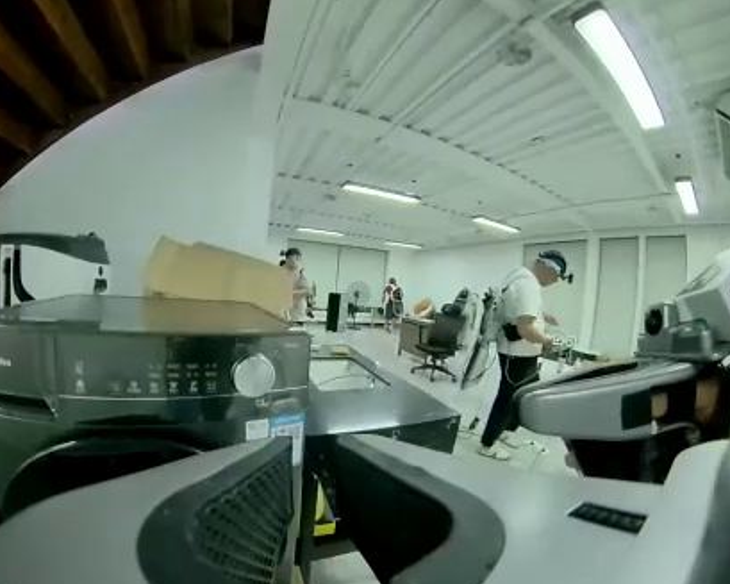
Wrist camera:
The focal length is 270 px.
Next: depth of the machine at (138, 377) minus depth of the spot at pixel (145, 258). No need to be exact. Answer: My estimate is -91 centimetres.
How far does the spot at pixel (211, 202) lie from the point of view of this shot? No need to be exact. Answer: It's roughly 136 centimetres from the lens.
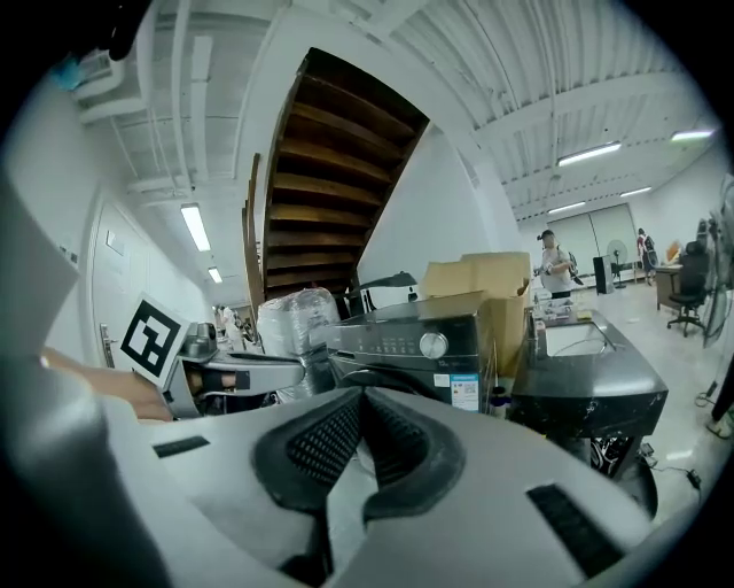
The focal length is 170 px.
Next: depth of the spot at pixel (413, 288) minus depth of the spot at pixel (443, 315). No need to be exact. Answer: My estimate is 118 centimetres.
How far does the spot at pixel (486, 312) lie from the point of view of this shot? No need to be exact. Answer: It's roughly 51 centimetres from the lens.
